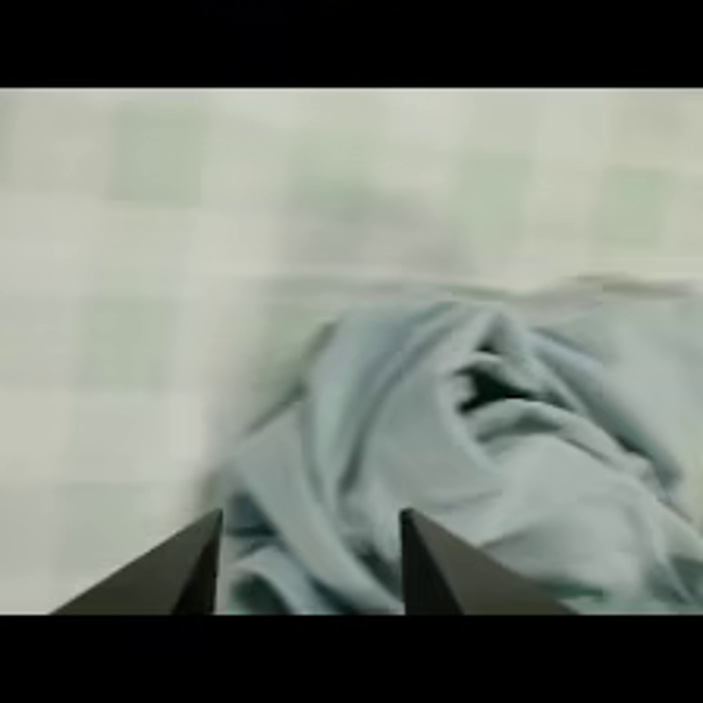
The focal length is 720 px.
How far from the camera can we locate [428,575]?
168 mm

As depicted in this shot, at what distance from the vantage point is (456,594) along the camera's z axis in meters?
0.148

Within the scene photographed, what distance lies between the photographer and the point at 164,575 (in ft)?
0.483

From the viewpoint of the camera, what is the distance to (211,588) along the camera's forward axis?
0.181 metres

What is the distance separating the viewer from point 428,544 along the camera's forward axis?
0.168 metres

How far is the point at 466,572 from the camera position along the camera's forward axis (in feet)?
0.496

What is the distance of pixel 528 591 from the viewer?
5.61 inches

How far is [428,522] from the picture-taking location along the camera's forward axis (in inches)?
7.32

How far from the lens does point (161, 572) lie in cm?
14.9
